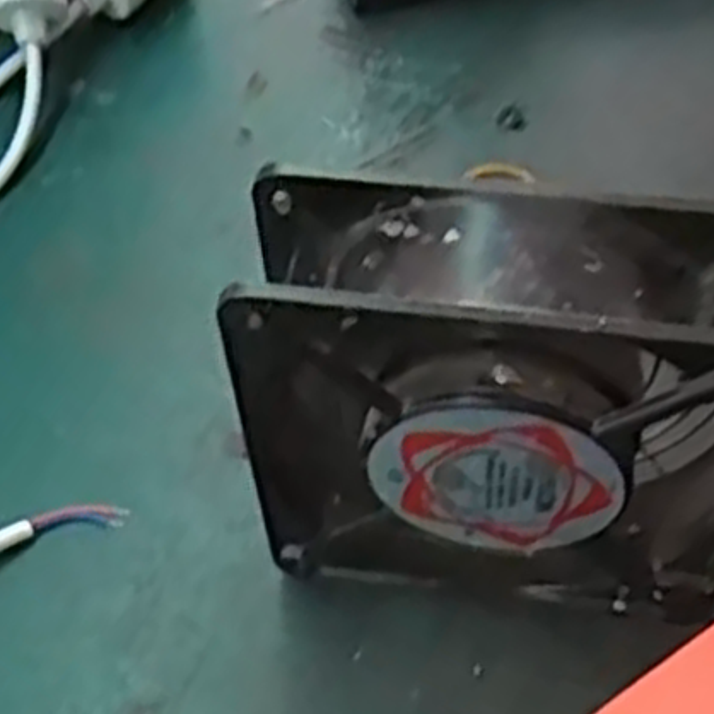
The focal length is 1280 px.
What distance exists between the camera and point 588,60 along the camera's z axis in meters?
0.486

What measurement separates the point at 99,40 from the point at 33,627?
248 mm

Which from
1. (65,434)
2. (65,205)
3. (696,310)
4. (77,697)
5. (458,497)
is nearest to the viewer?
(696,310)

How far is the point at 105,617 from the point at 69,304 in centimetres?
11.2

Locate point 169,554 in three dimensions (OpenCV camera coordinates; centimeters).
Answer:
(-5.4, 5.7, 36.5)

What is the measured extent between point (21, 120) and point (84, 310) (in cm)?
8.7

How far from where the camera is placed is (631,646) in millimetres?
341

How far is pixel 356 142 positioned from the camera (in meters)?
0.456

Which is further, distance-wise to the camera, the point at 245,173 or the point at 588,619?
the point at 245,173

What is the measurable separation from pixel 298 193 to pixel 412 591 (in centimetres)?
11.9

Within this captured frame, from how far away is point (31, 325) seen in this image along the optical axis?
0.414 meters

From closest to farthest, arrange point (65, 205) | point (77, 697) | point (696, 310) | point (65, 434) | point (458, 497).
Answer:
1. point (696, 310)
2. point (458, 497)
3. point (77, 697)
4. point (65, 434)
5. point (65, 205)

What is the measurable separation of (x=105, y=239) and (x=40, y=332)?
0.045m

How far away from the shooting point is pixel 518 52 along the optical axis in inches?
19.00

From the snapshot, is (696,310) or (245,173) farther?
(245,173)

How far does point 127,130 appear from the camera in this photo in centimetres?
47.0

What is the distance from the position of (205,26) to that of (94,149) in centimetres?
7.6

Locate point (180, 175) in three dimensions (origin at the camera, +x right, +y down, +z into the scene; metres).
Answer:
(-0.061, -0.062, 0.457)

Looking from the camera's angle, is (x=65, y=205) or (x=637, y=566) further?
(x=65, y=205)

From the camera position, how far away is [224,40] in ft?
1.631

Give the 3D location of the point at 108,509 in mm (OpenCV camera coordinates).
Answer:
(-73, 45, 374)

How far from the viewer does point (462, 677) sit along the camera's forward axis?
1.098 ft

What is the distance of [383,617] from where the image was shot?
0.347m
